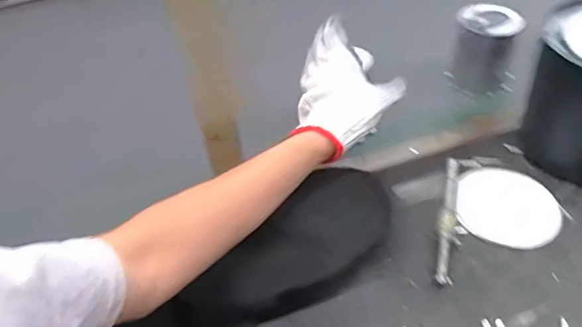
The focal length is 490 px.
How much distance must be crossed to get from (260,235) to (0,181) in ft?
3.702

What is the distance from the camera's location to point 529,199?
2.034 ft

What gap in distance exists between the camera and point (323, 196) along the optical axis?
23.23 inches

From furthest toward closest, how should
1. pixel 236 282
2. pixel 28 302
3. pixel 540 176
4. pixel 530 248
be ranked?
pixel 540 176 → pixel 530 248 → pixel 236 282 → pixel 28 302

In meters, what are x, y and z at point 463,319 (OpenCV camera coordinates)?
(0.183, 0.166, 0.526)

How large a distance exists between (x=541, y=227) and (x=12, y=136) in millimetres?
1308

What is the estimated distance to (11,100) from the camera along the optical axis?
130.7 cm

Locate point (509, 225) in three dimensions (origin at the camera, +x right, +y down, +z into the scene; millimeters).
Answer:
(265, 75, 598)

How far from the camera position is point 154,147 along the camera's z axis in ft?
4.528

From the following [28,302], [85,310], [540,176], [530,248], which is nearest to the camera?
[28,302]

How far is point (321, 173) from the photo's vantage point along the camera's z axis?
1.962ft

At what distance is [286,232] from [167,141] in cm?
94.6

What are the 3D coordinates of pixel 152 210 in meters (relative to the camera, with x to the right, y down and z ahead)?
(-0.124, 0.042, 0.439)

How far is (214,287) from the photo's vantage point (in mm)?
509

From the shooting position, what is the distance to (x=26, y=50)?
1305mm

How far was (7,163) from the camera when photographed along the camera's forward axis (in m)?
1.347

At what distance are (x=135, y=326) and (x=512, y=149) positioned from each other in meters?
1.088

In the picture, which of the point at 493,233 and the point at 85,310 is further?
the point at 493,233

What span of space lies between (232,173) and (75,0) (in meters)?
1.074

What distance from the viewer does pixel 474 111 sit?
82.5 cm

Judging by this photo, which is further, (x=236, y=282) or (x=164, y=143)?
(x=164, y=143)

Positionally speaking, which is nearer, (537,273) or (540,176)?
(537,273)

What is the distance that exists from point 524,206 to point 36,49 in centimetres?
123.7
